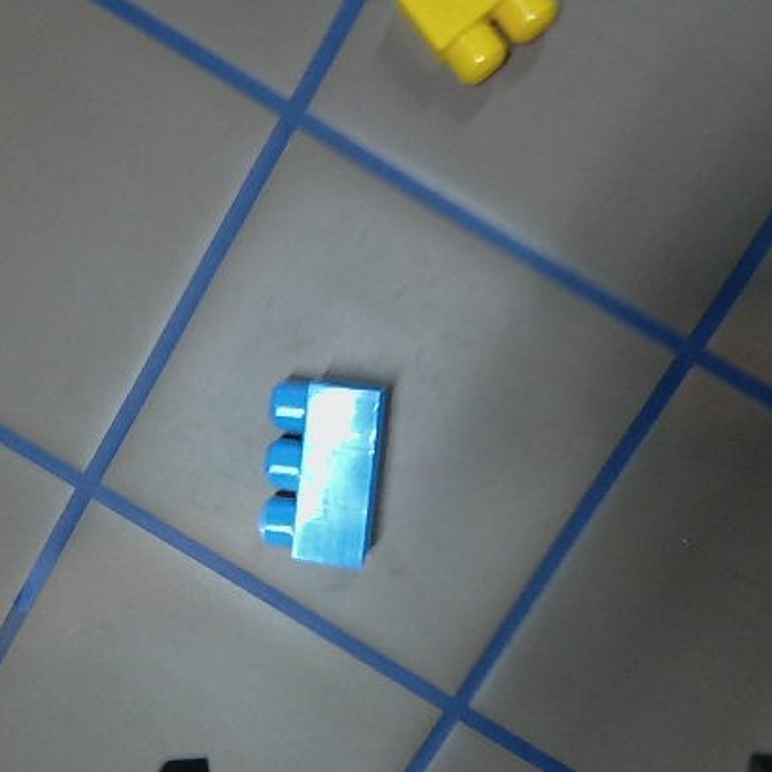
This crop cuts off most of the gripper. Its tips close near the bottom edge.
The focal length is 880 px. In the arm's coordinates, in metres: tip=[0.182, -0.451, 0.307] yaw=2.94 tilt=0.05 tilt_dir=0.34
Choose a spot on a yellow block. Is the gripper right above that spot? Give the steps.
Yellow block: pixel (477, 21)
Where the gripper would land: (468, 474)
Offset right in the picture ≈ 0.008 m
Offset up in the picture ≈ 0.222 m
Picture right, in the arm's axes = (cos(yaw), sin(yaw)) = (cos(2.94), sin(2.94)) = (-0.980, 0.200)
Picture up, in the arm's axes = (-sin(yaw), cos(yaw)) = (-0.200, -0.980)
Move = offset right * picture right + offset up * picture up = 0.008 * (-0.980, 0.200) + 0.222 * (-0.200, -0.980) = (-0.052, -0.216) m
New position = tip + move = (0.182, -0.451) + (-0.052, -0.216) = (0.130, -0.667) m
Distance to move = sqrt((-0.052)^2 + (-0.216)^2) = 0.222 m
Lined up (within 0.02 m)? 0.222 >= 0.02, so no
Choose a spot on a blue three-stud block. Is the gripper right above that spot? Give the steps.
Blue three-stud block: pixel (326, 475)
Where the gripper would land: (468, 474)
Offset right in the picture ≈ -0.072 m
Offset up in the picture ≈ 0.006 m
Picture right, in the arm's axes = (cos(yaw), sin(yaw)) = (cos(2.94), sin(2.94)) = (-0.980, 0.200)
Picture up, in the arm's axes = (-sin(yaw), cos(yaw)) = (-0.200, -0.980)
Move = offset right * picture right + offset up * picture up = -0.072 * (-0.980, 0.200) + 0.006 * (-0.200, -0.980) = (0.069, -0.020) m
New position = tip + move = (0.182, -0.451) + (0.069, -0.020) = (0.251, -0.471) m
Distance to move = sqrt(0.069^2 + (-0.020)^2) = 0.072 m
Lined up (within 0.02 m)? 0.072 >= 0.02, so no
